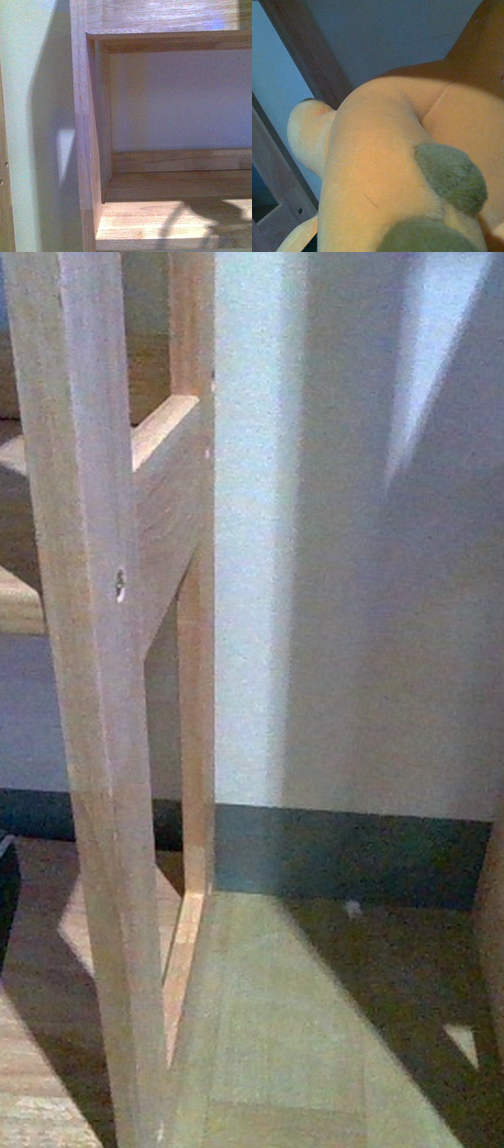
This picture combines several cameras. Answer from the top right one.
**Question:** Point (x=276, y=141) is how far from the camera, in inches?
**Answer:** Close to 21.2in.

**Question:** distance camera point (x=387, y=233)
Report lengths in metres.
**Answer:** About 0.068m.

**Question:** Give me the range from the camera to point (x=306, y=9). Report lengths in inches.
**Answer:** 12.8in.

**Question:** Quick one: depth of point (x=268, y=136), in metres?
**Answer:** The camera is 0.525m from point (x=268, y=136).

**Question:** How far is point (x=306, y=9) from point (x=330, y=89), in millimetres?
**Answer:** It comes to 124mm.

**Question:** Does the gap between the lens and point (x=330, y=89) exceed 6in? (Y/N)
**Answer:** Y

